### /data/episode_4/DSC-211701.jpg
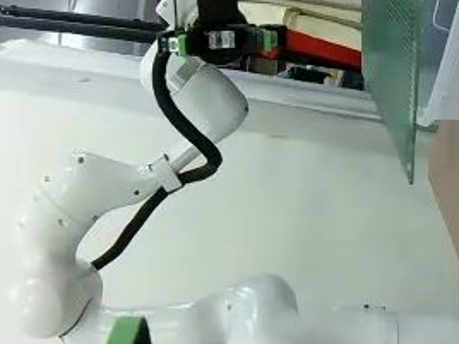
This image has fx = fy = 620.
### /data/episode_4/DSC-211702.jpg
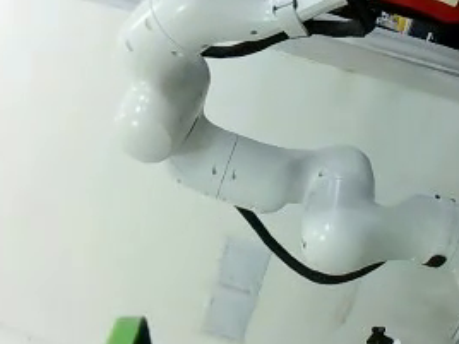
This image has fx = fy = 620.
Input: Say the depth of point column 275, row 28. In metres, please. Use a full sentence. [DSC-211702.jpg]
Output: The z-distance from the camera to point column 275, row 28 is 0.73 m.
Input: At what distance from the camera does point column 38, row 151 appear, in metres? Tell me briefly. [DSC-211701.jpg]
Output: Point column 38, row 151 sits 2.01 m from the camera.
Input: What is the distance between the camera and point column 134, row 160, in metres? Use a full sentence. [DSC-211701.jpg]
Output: From where the picture was taken, point column 134, row 160 is about 1.99 m away.
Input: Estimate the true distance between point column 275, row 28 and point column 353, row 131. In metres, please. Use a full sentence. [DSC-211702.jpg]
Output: The estimated distance from point column 353, row 131 to point column 275, row 28 is 1.37 m.
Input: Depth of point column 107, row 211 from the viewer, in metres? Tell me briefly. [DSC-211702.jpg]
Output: The scene depth at point column 107, row 211 is 2.45 m.
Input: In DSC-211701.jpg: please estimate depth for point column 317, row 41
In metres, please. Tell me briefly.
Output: The scene depth at point column 317, row 41 is 1.99 m.
